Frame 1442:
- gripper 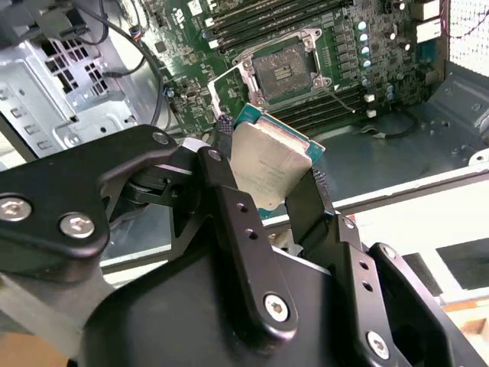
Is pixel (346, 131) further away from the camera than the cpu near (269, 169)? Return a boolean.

True

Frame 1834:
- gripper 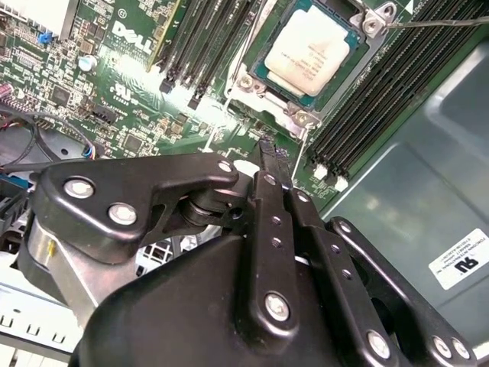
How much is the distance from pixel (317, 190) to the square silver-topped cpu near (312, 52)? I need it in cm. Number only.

11.0

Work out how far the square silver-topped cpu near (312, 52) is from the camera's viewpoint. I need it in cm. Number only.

18.8

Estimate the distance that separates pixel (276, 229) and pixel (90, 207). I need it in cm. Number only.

5.0

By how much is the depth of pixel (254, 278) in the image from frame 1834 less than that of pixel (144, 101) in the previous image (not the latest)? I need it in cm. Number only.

31.9

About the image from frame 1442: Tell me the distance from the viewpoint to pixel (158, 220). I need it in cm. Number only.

35.8

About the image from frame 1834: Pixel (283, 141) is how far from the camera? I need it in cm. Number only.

23.1

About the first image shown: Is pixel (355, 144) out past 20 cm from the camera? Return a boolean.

True

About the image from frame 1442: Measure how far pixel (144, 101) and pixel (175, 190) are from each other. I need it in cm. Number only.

31.6

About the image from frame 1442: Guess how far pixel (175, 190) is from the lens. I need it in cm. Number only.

10.6

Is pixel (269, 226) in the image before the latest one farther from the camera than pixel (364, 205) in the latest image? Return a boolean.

True

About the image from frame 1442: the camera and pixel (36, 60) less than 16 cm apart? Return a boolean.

False

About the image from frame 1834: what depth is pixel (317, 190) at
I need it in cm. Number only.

25.3

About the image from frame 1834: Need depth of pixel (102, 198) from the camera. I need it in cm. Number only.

7.1

